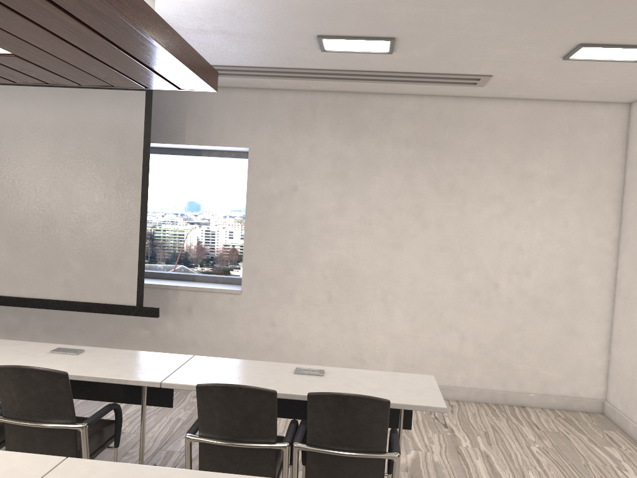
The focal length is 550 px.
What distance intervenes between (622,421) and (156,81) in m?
4.70

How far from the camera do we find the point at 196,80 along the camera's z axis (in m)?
3.21

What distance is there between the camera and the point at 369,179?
212 inches

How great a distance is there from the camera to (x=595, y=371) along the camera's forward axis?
5.26 meters

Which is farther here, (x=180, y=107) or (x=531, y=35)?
(x=180, y=107)

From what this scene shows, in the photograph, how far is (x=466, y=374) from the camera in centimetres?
537

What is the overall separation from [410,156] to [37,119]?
3.47 metres

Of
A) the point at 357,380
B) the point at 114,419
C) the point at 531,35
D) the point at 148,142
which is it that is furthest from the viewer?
the point at 148,142

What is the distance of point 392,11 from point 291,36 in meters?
0.84

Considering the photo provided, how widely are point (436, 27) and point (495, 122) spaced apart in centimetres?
206

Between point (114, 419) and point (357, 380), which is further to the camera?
point (114, 419)

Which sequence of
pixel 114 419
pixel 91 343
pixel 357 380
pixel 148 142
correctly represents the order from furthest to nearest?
1. pixel 91 343
2. pixel 148 142
3. pixel 114 419
4. pixel 357 380

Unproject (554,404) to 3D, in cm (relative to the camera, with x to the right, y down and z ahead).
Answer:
(226, 158, 528)

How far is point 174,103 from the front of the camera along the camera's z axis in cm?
552

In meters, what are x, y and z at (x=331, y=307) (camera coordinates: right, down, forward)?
(0.13, 0.67, 5.47)

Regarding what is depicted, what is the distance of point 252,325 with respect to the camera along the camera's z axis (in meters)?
5.54

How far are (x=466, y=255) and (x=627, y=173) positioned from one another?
1.64m

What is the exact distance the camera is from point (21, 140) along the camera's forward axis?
5018mm

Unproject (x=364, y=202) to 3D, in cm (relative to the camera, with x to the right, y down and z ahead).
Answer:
(45, -36, 540)

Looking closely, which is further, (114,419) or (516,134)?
(516,134)

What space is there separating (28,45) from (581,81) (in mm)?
4002

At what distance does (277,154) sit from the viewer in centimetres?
545

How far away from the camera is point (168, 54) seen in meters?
2.69
